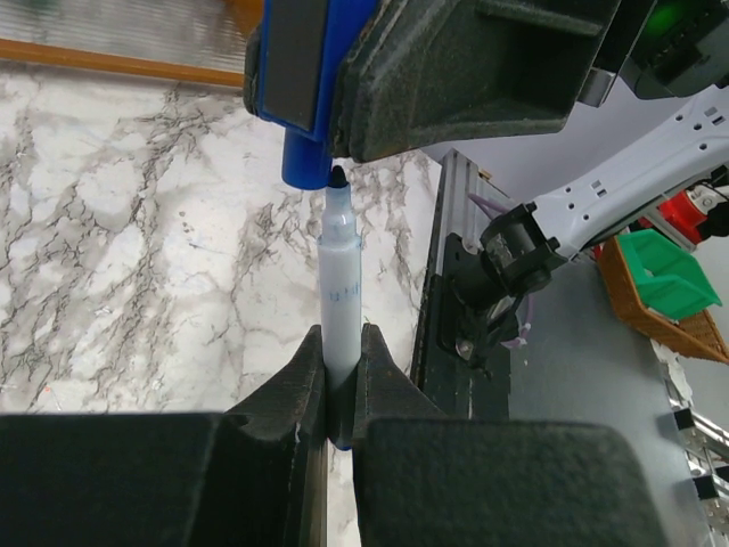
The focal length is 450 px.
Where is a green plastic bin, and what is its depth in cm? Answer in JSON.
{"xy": [672, 284], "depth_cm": 76.8}
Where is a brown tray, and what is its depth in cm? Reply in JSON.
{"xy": [697, 339], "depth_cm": 84.4}
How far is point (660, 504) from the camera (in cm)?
58.9
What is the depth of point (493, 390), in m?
0.523
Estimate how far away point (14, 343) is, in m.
0.290
